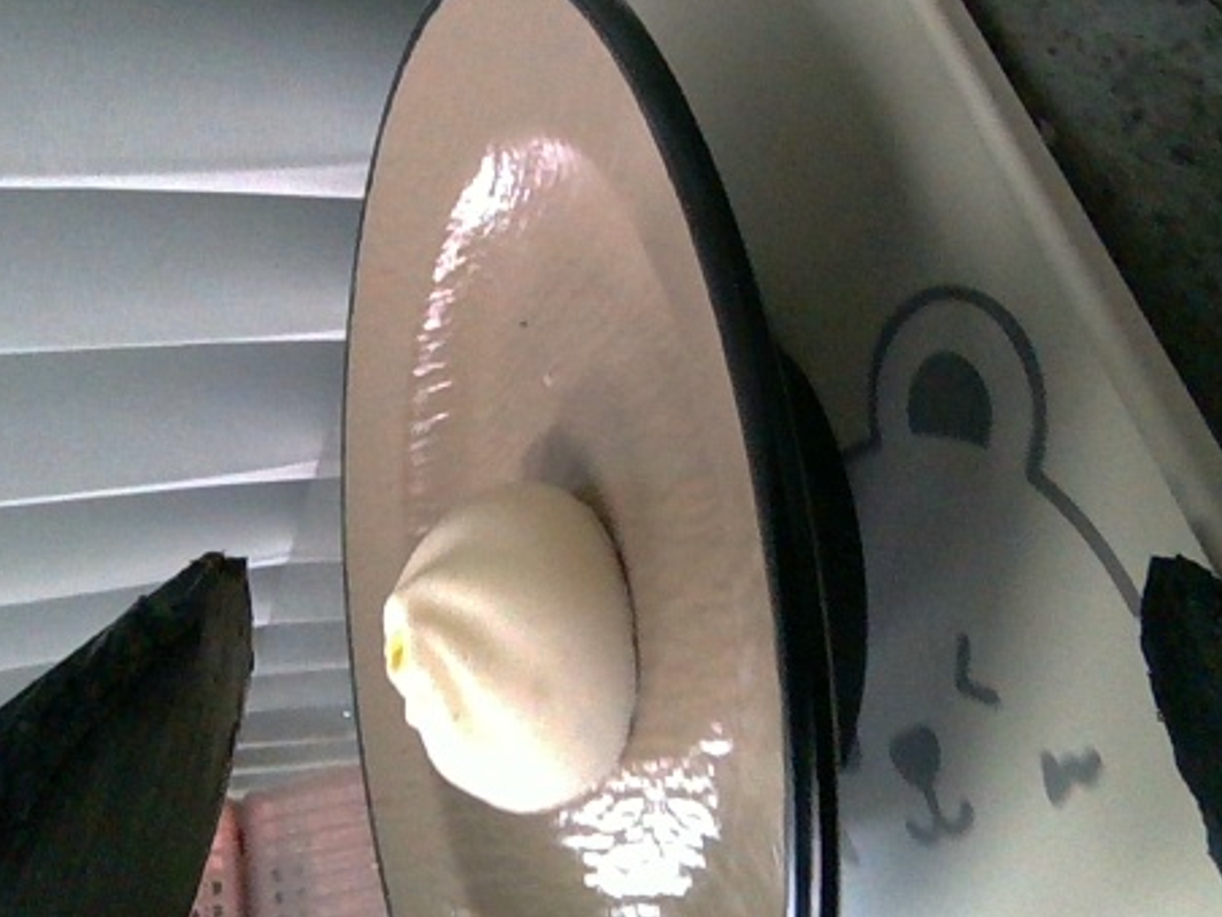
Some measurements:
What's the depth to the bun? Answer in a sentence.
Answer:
It's roughly 18.0 centimetres from the lens.
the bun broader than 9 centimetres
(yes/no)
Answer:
No.
